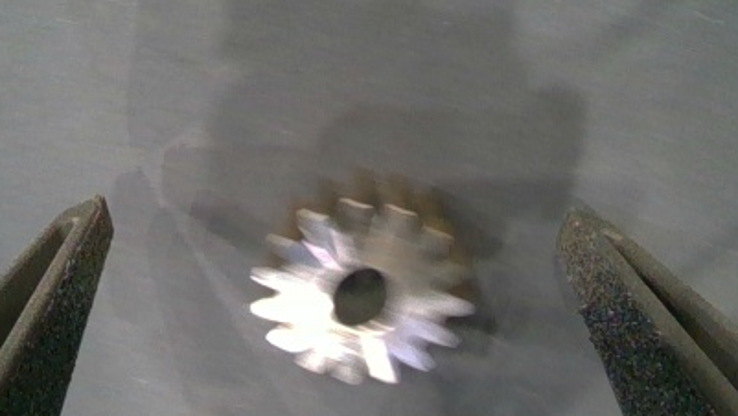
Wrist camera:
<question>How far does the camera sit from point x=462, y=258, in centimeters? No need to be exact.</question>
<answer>From where the picture was taken, point x=462, y=258 is about 15 centimeters away.</answer>
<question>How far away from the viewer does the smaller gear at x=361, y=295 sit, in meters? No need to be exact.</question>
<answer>The range from the camera to the smaller gear at x=361, y=295 is 0.13 meters.</answer>
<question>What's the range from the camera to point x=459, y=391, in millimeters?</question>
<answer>The camera is separated from point x=459, y=391 by 165 millimeters.</answer>
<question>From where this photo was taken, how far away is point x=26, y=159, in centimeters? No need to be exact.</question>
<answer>The distance from the camera to point x=26, y=159 is 14 centimeters.</answer>
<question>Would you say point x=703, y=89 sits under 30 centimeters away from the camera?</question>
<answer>yes</answer>
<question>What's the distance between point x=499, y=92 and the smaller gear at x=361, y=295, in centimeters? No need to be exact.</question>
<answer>As the crow flies, point x=499, y=92 to the smaller gear at x=361, y=295 is 5 centimeters.</answer>
